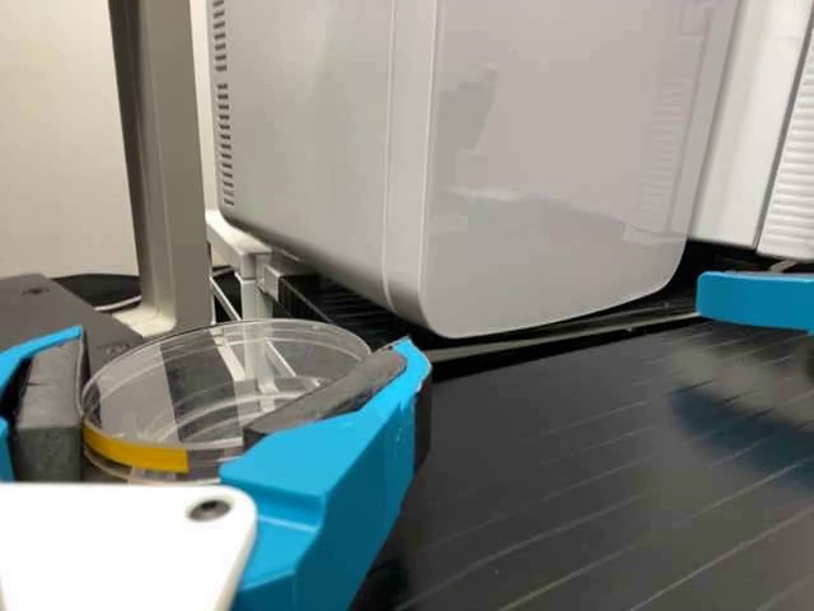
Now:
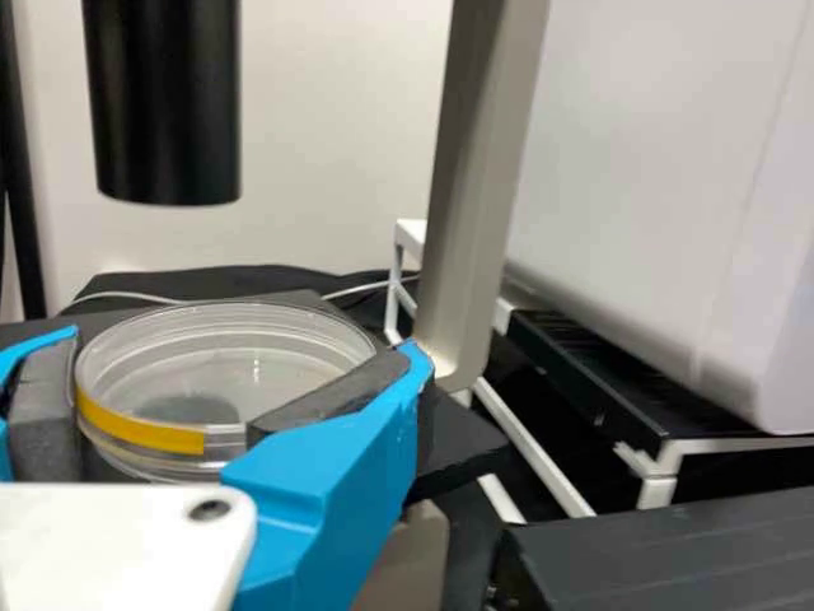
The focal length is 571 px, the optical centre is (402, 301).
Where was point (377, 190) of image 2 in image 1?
hidden
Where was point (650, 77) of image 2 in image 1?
[323, 44]
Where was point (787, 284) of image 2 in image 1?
[423, 207]
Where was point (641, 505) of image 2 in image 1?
hidden
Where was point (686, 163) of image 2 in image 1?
[354, 117]
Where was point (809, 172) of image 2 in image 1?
[420, 111]
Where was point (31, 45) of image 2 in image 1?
out of view
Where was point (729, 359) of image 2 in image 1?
[401, 279]
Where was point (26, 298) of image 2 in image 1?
out of view
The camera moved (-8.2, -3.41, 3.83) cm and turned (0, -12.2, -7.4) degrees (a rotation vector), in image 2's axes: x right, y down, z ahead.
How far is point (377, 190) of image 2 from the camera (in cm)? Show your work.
Same point in image 1: hidden, so can't triangulate
Depth by eye ≈ 92.2 cm
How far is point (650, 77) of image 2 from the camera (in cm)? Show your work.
Same point in image 1: (323, 44)
Lens distortion: small
With the camera's turn undone = (323, 44) rotated by (0, 12.2, 7.4) degrees = (479, 44)
Disparity in x = 479 - 650 = -171 px
Pixels from centre = 479 - 402 = 77 px
Depth = (focal length · move right - pixels from centre · move ahead) / disparity = (571 · (-8.2) - 77 · 3.83) / (-171) = (-4682.2 - 294.91) / (-171) = -4977.11 / (-171) = 29.1 cm
